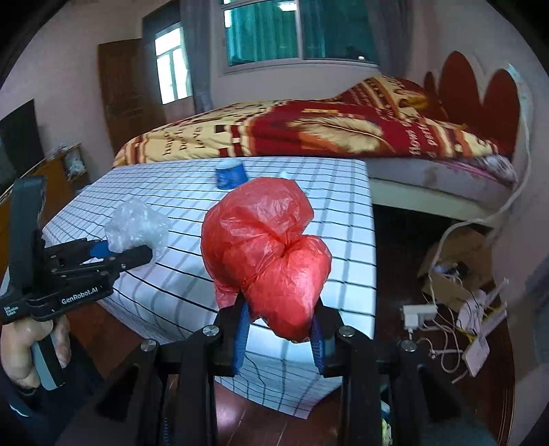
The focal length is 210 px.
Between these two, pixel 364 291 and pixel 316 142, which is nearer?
pixel 364 291

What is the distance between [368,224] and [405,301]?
1.754 ft

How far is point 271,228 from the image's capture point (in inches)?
3.90

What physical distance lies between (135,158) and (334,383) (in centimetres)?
114.2

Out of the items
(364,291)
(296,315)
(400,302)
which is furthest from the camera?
(400,302)

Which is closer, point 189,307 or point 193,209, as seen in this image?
point 189,307

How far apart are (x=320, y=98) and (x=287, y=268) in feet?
6.91

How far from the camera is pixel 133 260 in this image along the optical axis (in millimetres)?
161

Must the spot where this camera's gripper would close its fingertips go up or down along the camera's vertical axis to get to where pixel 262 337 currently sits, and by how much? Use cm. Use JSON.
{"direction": "down", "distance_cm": 6.8}

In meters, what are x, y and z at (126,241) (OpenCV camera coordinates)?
(-0.127, 0.004, 0.144)

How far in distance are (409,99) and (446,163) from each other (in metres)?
0.81

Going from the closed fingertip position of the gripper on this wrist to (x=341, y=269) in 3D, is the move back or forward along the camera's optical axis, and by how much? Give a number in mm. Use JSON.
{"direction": "forward", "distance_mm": 125}

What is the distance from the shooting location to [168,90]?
7.147 feet

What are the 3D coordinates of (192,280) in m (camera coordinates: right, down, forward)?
(-0.112, 0.059, 0.261)

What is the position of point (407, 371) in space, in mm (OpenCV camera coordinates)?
(43, 45, 49)

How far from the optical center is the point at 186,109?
2310 mm

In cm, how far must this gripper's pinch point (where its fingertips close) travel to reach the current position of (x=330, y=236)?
19.8

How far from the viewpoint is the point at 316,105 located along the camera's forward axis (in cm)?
93.2

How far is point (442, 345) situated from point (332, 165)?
0.71 meters

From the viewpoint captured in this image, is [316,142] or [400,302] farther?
[400,302]

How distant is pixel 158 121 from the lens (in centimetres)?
229.5

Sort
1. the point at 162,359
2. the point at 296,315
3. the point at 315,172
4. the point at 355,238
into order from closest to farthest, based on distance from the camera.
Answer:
1. the point at 162,359
2. the point at 296,315
3. the point at 355,238
4. the point at 315,172

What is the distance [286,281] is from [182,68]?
3.25m

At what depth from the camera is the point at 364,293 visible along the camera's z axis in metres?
0.22

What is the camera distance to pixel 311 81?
1.60 metres

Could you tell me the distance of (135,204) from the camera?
153 mm

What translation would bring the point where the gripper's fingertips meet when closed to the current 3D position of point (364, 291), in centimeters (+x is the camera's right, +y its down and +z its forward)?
(10.1, 2.7, 9.4)
